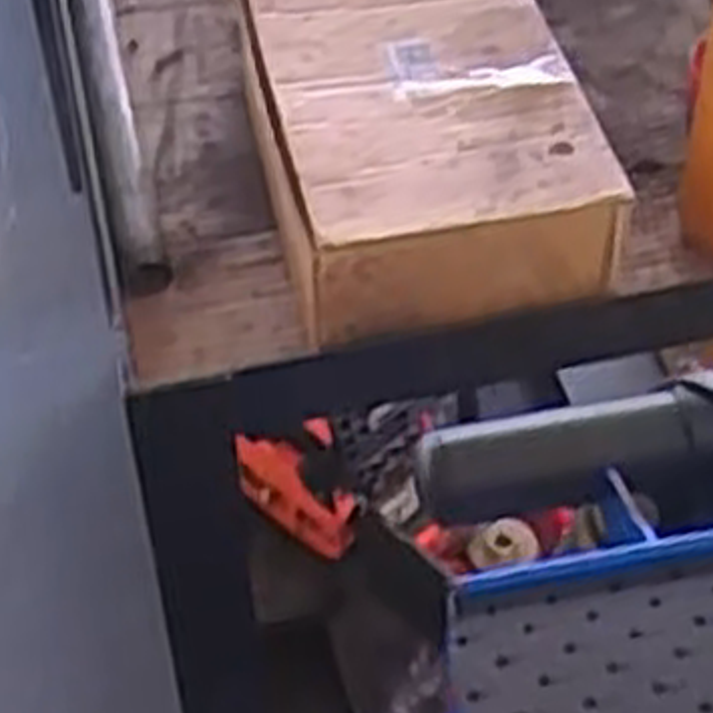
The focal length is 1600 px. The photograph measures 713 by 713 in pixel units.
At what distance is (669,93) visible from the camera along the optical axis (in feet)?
3.044

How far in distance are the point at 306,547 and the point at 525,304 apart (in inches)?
32.61

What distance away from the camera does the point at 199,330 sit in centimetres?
83.4

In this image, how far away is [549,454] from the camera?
613 millimetres

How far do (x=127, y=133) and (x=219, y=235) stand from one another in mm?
93

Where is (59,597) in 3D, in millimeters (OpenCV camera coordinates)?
(-381, 308, 2094)

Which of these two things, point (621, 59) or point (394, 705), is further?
point (394, 705)

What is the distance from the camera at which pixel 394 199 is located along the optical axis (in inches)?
29.93

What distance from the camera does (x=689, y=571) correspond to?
535mm

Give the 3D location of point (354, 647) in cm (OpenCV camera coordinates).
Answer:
(-0.1, 28.8, 160.6)

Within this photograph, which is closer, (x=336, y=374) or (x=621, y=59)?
(x=336, y=374)

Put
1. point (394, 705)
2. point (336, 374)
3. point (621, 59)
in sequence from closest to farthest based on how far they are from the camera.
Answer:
point (336, 374) < point (621, 59) < point (394, 705)

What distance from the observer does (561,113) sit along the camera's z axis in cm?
80.5

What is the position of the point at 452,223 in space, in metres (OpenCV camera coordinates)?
(0.045, -0.062, 0.741)

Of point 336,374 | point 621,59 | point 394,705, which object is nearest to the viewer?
point 336,374

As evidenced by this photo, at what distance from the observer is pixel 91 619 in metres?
2.103

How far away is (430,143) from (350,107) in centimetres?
5.3

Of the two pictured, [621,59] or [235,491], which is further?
[235,491]

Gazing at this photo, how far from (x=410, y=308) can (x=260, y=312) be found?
92 millimetres

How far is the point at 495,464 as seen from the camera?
0.613 meters

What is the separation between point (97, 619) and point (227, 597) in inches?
21.92

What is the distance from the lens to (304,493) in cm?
152.0

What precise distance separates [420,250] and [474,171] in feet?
0.185
